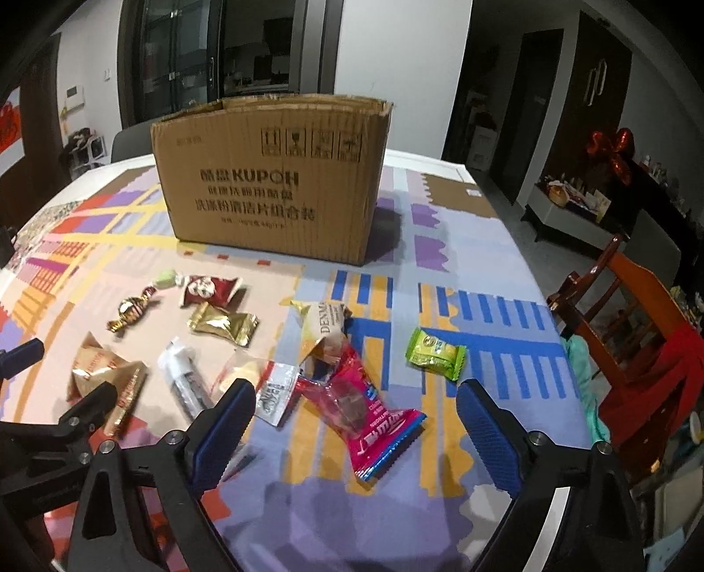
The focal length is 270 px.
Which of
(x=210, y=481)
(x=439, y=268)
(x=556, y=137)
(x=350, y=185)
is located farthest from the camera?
(x=556, y=137)

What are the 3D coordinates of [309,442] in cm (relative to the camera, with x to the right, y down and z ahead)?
(-3.0, 8.9, 15.5)

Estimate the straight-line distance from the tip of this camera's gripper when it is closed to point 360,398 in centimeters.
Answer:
2.8

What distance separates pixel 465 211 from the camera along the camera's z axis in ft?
1.290

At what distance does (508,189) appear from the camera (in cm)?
241.8

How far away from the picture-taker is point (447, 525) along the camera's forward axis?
0.395ft

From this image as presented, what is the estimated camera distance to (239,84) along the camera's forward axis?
2.480 metres

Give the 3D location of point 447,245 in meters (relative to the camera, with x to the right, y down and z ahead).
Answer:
(0.113, -0.071, 0.317)

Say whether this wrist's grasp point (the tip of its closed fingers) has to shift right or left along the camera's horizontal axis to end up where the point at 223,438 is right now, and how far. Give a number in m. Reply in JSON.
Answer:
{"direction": "left", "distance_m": 0.046}

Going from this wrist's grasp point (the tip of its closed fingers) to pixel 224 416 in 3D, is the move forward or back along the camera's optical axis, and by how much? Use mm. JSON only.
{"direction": "back", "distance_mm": 50}

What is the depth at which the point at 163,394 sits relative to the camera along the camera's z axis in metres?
0.159

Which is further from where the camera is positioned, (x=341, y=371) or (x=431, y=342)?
(x=431, y=342)

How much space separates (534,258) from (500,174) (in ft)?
5.168

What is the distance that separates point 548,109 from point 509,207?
1.124 metres

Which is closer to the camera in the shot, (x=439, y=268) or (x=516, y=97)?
(x=439, y=268)

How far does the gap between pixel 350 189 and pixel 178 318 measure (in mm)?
187

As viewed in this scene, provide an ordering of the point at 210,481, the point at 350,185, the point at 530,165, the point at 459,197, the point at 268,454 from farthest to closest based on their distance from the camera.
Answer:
the point at 530,165
the point at 459,197
the point at 350,185
the point at 268,454
the point at 210,481

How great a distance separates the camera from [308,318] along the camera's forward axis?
188mm

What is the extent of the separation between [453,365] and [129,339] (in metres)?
0.282

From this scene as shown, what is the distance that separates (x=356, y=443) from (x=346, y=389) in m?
0.033

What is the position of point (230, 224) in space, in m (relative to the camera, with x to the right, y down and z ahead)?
(-0.128, -0.080, 0.249)

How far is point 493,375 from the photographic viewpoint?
0.651 feet

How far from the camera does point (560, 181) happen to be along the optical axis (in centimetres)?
161.0

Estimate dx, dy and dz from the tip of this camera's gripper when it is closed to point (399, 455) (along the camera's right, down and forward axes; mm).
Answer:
(27, 62, 25)

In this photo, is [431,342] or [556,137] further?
[556,137]

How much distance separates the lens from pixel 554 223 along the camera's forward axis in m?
1.680

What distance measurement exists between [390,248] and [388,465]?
223mm
